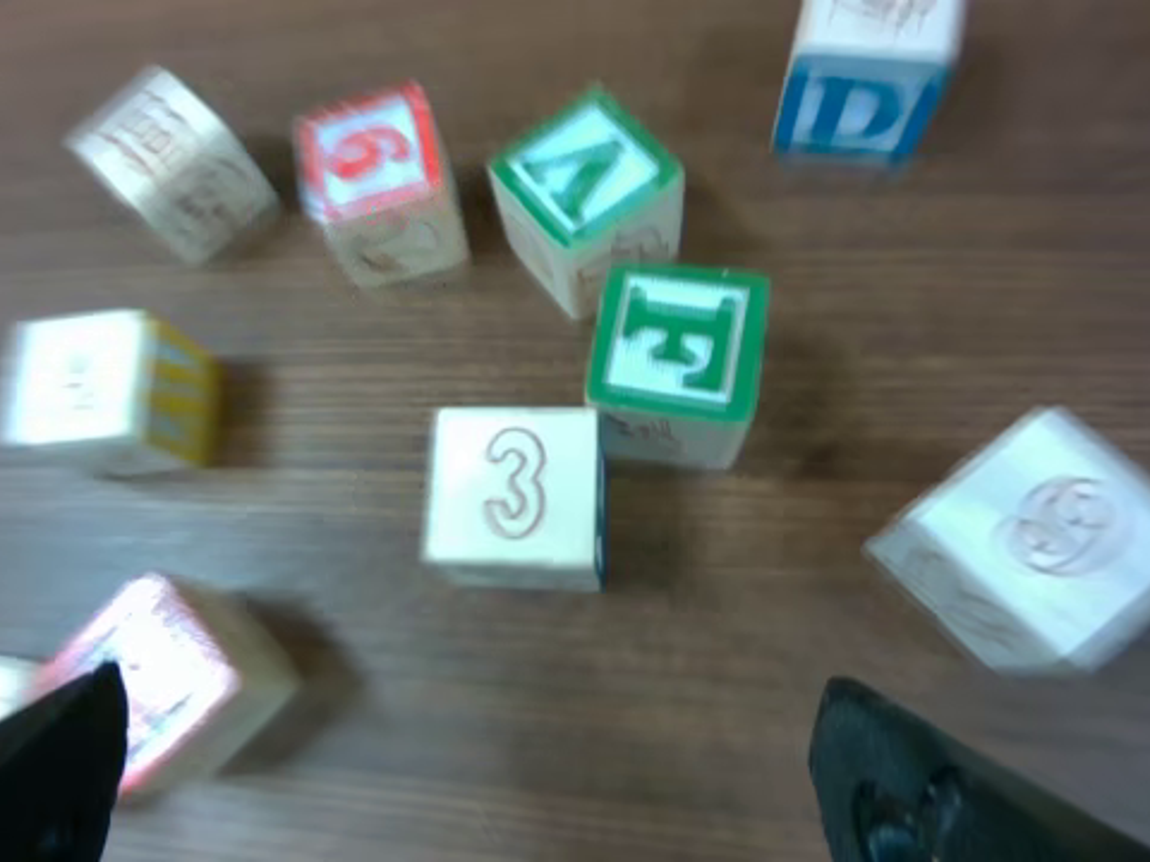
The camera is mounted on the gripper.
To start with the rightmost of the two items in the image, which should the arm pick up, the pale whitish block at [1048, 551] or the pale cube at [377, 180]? The pale whitish block
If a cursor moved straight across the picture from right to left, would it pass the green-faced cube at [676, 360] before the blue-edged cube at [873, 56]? No
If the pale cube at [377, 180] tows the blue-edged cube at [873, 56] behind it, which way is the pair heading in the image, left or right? Left
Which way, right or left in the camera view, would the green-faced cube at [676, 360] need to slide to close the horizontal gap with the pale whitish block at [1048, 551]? Right
